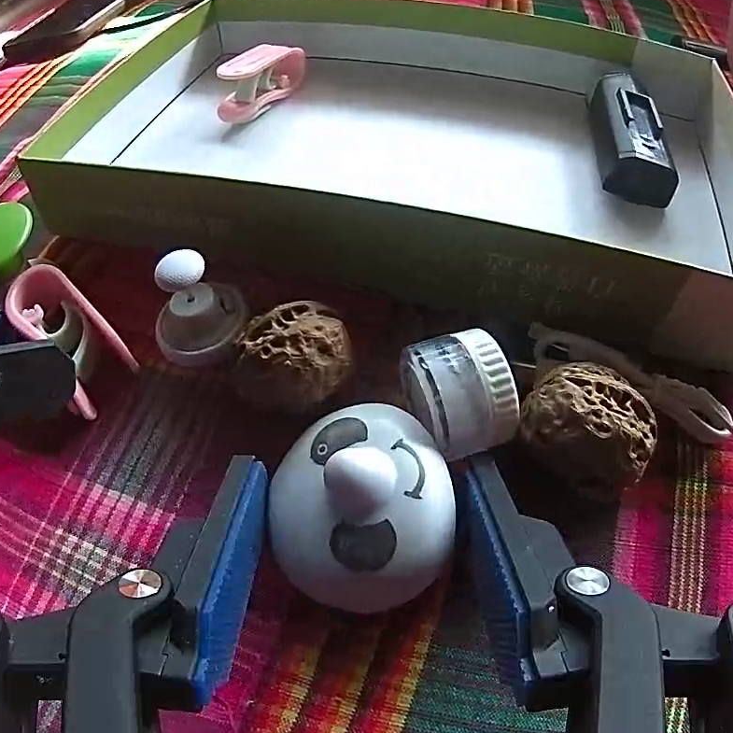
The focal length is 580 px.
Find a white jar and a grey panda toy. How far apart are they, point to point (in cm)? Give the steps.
White jar: at (458, 388), depth ≈ 11.5 cm
Grey panda toy: at (360, 514), depth ≈ 10.2 cm
Gap across the image ≈ 3.0 cm
Depth gap = 11.5 - 10.2 = 1.3 cm
Straight-line distance = sqrt(gap across the image^2 + depth gap^2) = sqrt(3.0^2 + 1.3^2) = 3.3 cm
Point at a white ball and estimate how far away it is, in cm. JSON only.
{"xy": [180, 269], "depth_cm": 13.1}
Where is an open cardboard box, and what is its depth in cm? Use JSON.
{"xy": [360, 224], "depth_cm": 14.3}
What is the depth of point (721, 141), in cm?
18.4
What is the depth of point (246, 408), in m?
0.143
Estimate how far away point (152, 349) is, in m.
0.156
